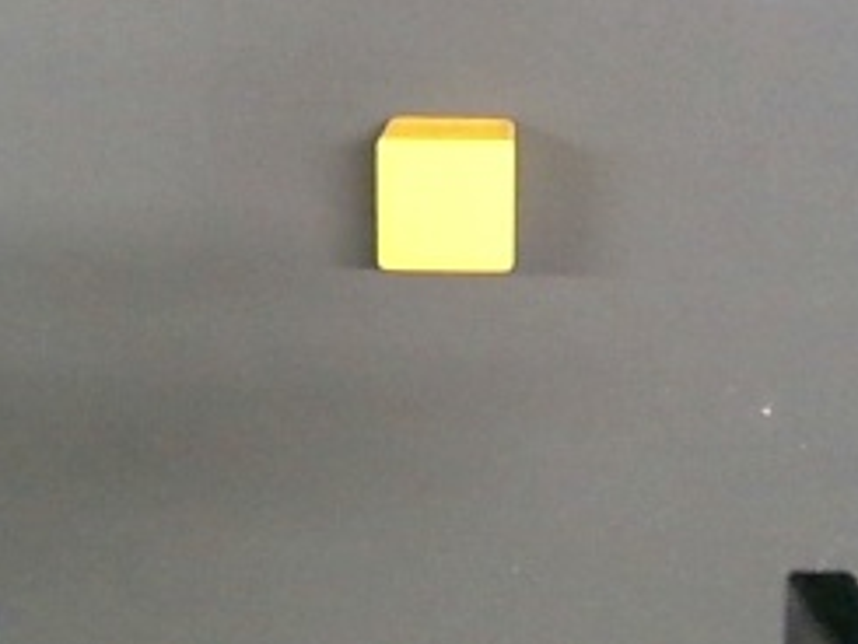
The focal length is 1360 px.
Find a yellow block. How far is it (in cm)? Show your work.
Position in the image: (446, 169)
Endpoints: (376, 194), (513, 194)
Size in pixels = 513 - 376 = 137 px
Real size: about 5.0 cm
Distance from the camera = focal length * real size / size in pixels = 1360 * 5.0 / 137 = 49.6 cm
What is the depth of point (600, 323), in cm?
55.8
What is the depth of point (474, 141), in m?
0.49
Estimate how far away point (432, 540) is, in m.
0.58
